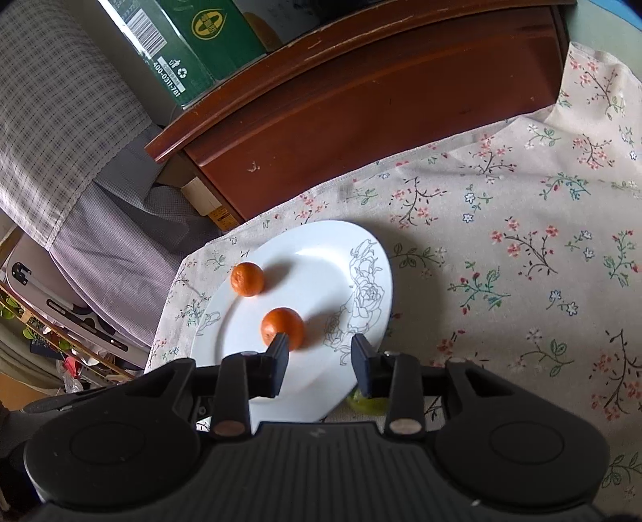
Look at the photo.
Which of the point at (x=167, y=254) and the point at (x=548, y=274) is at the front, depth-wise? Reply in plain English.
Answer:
Of the point at (x=167, y=254) and the point at (x=548, y=274), the camera is closer to the point at (x=548, y=274).
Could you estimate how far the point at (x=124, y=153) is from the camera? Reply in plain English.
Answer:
Relative to the camera, the point at (x=124, y=153) sits at a depth of 45.2 centimetres.
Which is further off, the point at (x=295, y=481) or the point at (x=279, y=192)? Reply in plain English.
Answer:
In this photo, of the point at (x=295, y=481) and the point at (x=279, y=192), the more distant one is the point at (x=279, y=192).
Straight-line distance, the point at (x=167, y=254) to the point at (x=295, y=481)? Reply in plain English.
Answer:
A straight line from the point at (x=167, y=254) to the point at (x=295, y=481) would be 55.2 centimetres long.
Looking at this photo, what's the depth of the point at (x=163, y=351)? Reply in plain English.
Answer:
As far as I can tell, the point at (x=163, y=351) is 31.9 centimetres from the camera.
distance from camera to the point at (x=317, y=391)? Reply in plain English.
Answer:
The z-distance from the camera to the point at (x=317, y=391) is 18.5 centimetres.
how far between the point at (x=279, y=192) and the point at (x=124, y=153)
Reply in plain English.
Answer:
The 3D distance between the point at (x=279, y=192) and the point at (x=124, y=153) comes to 36.4 centimetres.
